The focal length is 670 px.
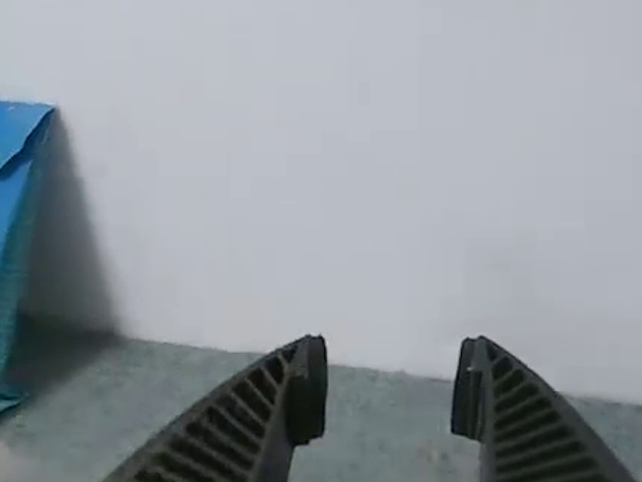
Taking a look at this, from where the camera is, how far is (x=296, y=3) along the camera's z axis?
1.327 ft

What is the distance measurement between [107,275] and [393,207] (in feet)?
0.846

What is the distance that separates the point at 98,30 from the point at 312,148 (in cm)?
16.0

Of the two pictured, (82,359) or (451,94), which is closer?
(451,94)

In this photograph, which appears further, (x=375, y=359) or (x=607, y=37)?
(x=375, y=359)

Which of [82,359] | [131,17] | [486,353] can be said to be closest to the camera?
[486,353]

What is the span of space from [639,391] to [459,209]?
0.177 metres

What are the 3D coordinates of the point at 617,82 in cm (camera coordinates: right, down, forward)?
(17.0, -9.1, 37.1)

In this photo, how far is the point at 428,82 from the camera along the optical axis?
40.8 centimetres

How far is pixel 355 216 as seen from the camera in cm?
47.6

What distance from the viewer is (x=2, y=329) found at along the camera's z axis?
1.680 feet

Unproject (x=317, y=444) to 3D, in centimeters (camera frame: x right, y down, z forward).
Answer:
(-0.2, 12.9, 43.1)

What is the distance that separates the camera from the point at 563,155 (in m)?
0.406

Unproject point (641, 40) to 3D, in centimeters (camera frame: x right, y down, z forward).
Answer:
(17.7, -11.1, 35.5)

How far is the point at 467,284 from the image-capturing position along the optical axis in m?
0.477

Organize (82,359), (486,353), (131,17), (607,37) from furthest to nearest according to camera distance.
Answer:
1. (82,359)
2. (131,17)
3. (607,37)
4. (486,353)

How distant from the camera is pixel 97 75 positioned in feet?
1.565

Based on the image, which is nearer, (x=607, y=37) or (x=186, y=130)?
(x=607, y=37)

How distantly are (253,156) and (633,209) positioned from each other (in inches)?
10.05

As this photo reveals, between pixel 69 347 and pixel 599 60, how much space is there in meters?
0.471

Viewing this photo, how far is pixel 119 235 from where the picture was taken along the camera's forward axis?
55.2 centimetres

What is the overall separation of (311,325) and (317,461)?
0.134 metres

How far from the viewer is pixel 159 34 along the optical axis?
1.460ft
